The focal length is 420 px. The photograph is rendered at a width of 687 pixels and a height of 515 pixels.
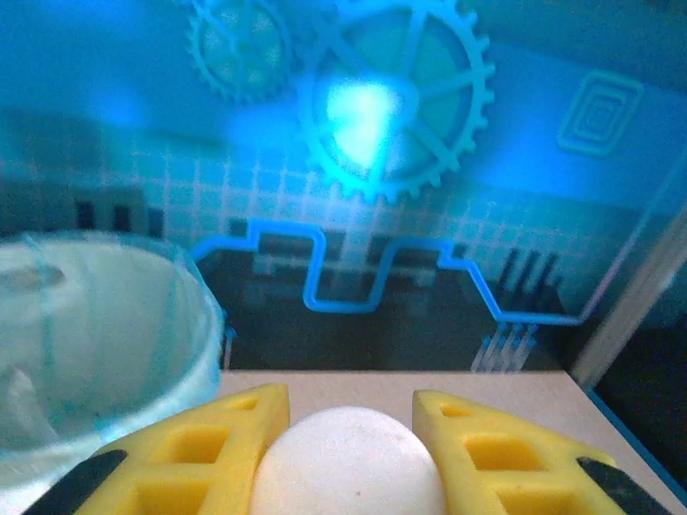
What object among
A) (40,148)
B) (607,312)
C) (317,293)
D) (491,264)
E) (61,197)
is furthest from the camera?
(607,312)

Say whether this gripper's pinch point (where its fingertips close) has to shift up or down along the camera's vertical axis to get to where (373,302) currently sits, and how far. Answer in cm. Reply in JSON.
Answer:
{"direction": "down", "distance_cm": 4.4}

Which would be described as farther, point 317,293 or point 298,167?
point 317,293

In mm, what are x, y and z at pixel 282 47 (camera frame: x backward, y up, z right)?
(-496, 250, -72)

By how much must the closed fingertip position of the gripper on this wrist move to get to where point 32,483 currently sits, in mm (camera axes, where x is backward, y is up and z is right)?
(-151, -99, -185)

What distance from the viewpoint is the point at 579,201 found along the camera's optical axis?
0.707 meters

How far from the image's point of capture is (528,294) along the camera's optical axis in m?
0.796

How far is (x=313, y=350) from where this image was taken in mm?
750

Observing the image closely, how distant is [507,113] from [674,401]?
630 millimetres

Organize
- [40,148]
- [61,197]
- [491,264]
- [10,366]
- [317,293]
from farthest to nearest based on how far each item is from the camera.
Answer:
[491,264]
[317,293]
[61,197]
[40,148]
[10,366]

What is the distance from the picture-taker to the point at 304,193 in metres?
0.597

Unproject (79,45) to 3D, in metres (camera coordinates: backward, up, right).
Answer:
(-0.451, 0.231, -0.288)

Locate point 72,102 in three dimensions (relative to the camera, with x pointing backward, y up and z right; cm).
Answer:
(-47.7, 17.8, -31.2)

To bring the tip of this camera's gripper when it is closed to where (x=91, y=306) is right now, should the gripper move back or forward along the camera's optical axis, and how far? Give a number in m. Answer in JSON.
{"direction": "forward", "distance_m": 0.378}

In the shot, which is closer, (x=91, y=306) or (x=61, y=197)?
(x=91, y=306)

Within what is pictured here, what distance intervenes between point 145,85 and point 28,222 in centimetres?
24.0

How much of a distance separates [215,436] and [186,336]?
39.1 cm

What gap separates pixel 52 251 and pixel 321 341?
1.437 ft

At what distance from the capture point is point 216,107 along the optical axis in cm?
51.4

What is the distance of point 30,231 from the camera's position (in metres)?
0.539

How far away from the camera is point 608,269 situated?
0.807 meters

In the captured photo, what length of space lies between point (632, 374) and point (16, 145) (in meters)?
1.105

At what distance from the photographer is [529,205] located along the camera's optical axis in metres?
0.691

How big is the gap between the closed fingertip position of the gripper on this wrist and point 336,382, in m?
0.697

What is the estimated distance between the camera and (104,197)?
53.9cm

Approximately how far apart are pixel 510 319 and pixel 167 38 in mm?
734

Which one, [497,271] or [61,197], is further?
[497,271]
